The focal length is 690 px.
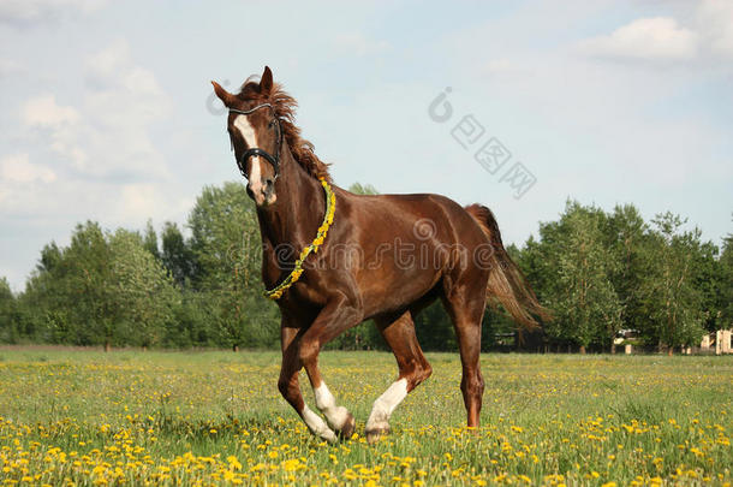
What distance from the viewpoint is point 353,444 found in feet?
19.4

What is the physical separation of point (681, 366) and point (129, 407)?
23.0 metres

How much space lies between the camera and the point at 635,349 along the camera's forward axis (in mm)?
63844

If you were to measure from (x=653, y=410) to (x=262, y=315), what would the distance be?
45484 mm

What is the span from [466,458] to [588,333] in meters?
53.3

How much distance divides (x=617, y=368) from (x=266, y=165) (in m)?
22.9

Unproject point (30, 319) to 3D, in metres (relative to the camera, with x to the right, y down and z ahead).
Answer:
(-32.22, 7.26, 66.31)

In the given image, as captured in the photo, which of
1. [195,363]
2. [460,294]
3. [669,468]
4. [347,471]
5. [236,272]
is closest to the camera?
[347,471]

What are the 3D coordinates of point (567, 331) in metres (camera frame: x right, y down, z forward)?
(16.32, 7.11, 56.03)

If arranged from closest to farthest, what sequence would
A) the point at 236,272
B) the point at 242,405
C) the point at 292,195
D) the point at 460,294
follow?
the point at 292,195 → the point at 460,294 → the point at 242,405 → the point at 236,272

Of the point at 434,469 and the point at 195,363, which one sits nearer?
the point at 434,469

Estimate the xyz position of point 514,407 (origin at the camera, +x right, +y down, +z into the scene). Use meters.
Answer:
(2.31, 2.55, 10.78)

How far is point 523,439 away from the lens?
608cm

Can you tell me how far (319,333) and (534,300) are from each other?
4337 millimetres

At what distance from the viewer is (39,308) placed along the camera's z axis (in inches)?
2613

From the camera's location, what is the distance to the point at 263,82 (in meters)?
6.26

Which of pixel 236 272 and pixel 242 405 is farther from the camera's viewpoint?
pixel 236 272

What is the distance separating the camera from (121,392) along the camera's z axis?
538 inches

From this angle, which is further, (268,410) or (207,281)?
(207,281)

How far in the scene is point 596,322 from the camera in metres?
56.5

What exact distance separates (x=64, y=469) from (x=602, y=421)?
5.58 m

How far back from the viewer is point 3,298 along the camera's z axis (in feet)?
232

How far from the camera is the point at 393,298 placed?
23.0 feet
